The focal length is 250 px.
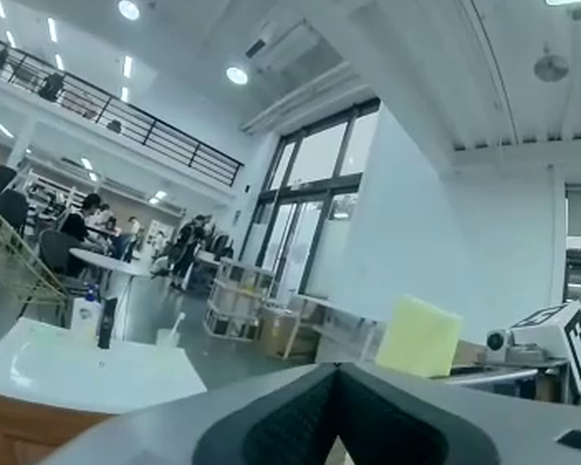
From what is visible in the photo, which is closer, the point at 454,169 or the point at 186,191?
the point at 454,169

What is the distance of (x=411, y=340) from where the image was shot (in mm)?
138

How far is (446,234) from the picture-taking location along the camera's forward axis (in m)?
2.18

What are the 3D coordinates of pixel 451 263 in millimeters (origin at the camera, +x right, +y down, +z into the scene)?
(1497, 291, 2039)

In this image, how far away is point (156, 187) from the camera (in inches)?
230.60

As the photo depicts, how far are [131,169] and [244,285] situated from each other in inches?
184.23

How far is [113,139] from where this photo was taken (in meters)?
5.27

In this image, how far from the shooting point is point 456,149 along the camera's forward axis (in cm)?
225.1

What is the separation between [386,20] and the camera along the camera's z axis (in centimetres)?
135.1

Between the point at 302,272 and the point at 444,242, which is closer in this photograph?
the point at 444,242

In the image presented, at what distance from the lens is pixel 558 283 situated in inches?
49.40

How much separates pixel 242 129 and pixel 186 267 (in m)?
4.23

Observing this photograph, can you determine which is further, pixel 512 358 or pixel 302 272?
pixel 302 272

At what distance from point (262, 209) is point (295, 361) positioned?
4.02 meters

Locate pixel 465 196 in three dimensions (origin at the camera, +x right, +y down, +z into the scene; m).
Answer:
(1.741, -0.388, 2.127)

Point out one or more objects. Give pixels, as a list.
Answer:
- cabinet (38, 424)

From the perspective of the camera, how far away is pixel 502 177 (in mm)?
1876

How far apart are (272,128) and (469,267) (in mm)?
5997
